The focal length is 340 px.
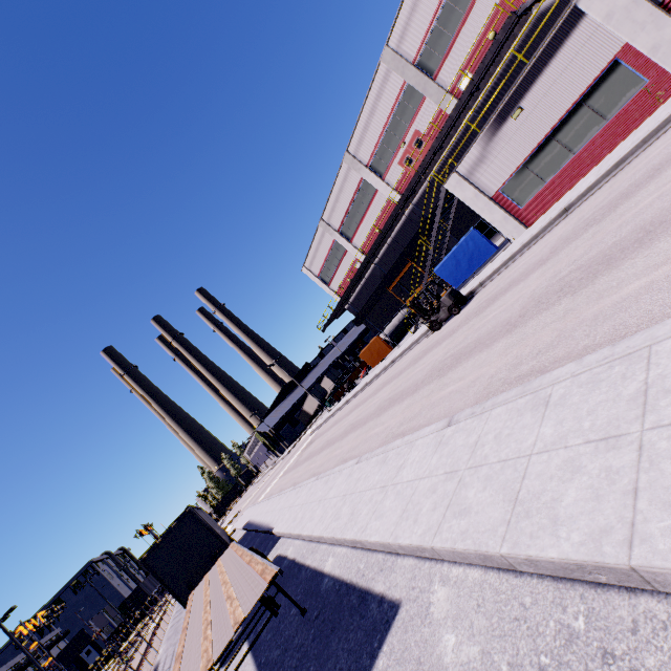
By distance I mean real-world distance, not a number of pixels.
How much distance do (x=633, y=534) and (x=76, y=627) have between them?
98786 millimetres

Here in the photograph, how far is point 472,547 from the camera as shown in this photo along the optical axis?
147 inches

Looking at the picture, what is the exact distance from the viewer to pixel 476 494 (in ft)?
14.4

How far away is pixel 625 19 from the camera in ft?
38.3

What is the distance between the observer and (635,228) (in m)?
7.01

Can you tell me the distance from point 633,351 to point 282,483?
97.9 feet

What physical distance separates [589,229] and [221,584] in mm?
13549

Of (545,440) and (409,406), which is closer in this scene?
(545,440)

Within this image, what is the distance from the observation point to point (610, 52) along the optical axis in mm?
12484

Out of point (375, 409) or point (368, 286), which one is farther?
point (368, 286)

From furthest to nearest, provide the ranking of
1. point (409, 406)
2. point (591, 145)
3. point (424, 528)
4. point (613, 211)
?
1. point (591, 145)
2. point (409, 406)
3. point (613, 211)
4. point (424, 528)

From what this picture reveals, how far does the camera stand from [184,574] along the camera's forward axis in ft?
46.9

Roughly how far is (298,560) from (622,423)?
10.2m

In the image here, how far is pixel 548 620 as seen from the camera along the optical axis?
118 inches

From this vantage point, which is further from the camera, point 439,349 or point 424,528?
point 439,349

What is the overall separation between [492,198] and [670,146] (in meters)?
9.19

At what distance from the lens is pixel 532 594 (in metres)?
3.30

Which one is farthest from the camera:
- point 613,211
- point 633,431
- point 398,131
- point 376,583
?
point 398,131

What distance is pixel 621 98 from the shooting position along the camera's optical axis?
1309 cm

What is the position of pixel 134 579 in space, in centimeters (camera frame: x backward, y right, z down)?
(-7931, -4746, 5763)

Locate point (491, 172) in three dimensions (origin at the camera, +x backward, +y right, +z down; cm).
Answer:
(-1716, 796, -834)

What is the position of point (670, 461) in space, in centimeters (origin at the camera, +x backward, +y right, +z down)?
(-261, 261, 98)

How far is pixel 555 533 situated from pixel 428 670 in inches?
86.8
